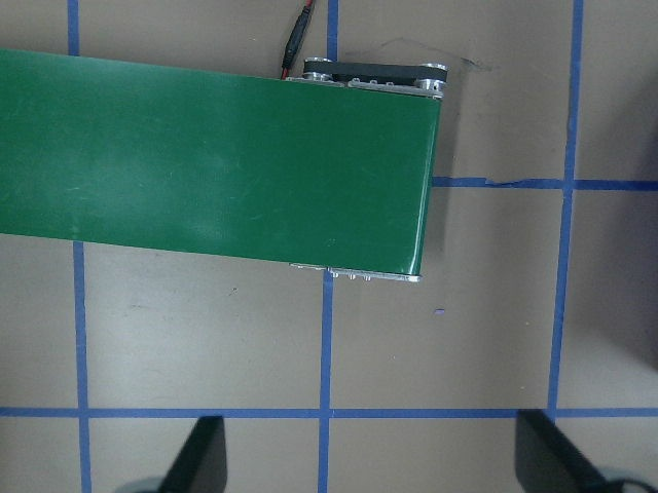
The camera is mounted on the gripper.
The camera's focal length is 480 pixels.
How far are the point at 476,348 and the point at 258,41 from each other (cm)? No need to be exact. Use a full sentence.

The 3D distance between the point at 476,348 and the point at 258,41 comes to 37 centimetres.

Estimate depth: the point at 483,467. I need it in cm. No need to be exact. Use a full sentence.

From the viewpoint of this photo, the point at 483,467 is 50 centimetres away.

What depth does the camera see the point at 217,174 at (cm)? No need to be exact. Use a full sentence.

The point at 217,174 appears at a camera distance of 40 centimetres.

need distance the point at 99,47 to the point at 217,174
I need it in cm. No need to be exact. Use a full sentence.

The point at 99,47 and the point at 217,174 sit about 18 centimetres from each other.

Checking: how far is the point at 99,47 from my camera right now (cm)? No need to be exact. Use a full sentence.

From where the picture was taken, the point at 99,47 is about 44 centimetres away.

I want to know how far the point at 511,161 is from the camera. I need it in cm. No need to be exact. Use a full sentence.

The picture puts the point at 511,161 at a depth of 47 centimetres.

